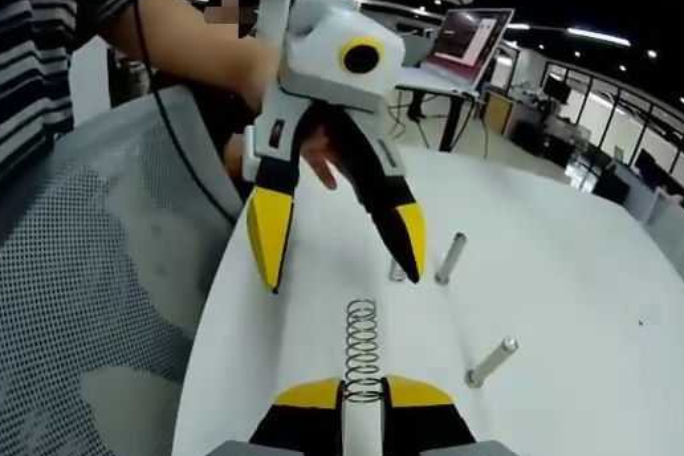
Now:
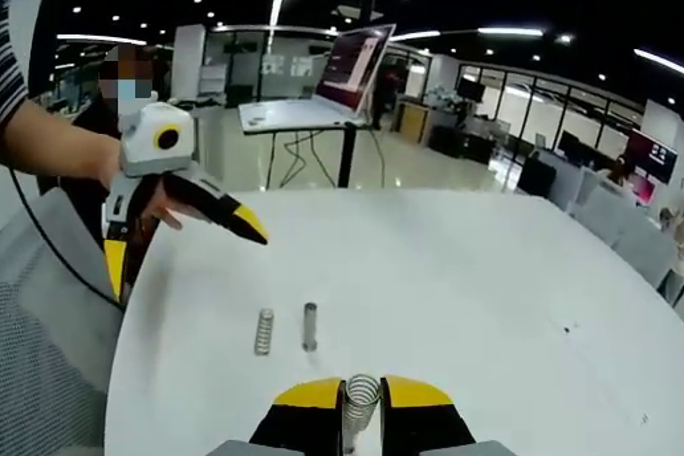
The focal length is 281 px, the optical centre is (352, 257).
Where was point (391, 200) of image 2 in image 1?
[496, 173]
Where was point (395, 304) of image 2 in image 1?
[511, 259]
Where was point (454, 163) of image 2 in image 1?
[534, 161]
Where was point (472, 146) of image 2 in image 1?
[552, 147]
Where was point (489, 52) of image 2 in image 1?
[577, 54]
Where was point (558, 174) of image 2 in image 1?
[632, 192]
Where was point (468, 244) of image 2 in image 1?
[564, 226]
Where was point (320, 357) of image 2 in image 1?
[451, 289]
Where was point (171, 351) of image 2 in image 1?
[295, 263]
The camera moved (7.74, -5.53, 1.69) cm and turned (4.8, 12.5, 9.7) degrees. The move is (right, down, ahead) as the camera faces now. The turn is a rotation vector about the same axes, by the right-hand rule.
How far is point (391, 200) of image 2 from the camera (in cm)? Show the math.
Match in image 1: (496, 173)
Lens distortion: too large to triangulate
Estimated depth ≈ 60.8 cm
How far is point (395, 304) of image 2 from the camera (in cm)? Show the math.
Match in image 1: (511, 259)
Lens distortion: too large to triangulate
Estimated depth ≈ 34.3 cm
